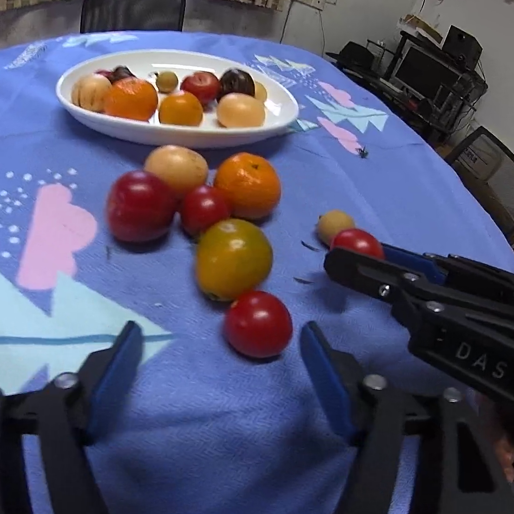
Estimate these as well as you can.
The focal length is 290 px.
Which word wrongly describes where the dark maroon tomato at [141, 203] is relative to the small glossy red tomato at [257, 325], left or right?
right
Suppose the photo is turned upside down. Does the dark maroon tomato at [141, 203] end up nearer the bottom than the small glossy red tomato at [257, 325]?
yes
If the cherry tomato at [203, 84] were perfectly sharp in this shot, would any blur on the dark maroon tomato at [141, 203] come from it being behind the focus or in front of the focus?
in front of the focus
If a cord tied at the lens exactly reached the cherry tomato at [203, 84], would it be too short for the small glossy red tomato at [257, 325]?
no
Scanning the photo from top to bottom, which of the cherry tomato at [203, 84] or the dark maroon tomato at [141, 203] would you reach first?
the cherry tomato
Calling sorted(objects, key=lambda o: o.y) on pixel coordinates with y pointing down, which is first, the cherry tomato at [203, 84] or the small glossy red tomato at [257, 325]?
the cherry tomato
